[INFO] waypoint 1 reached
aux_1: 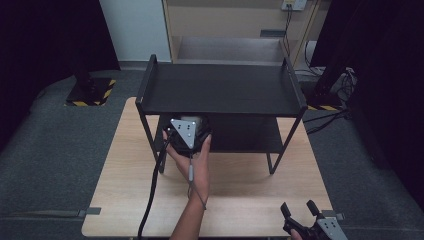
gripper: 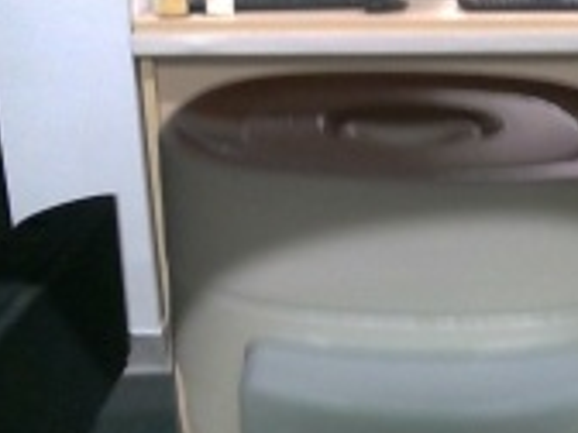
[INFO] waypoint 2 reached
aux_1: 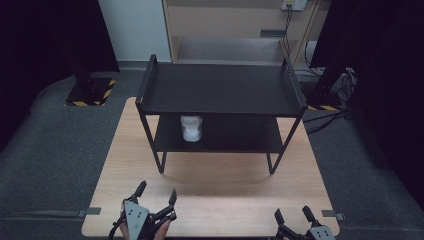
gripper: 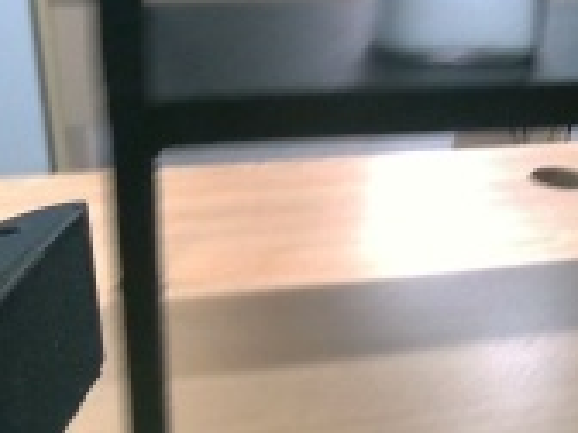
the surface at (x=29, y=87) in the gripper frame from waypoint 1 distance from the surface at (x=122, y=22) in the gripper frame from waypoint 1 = 0.22 m
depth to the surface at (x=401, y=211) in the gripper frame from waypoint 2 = 0.55 m
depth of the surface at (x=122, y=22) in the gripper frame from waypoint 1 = 1.43 m
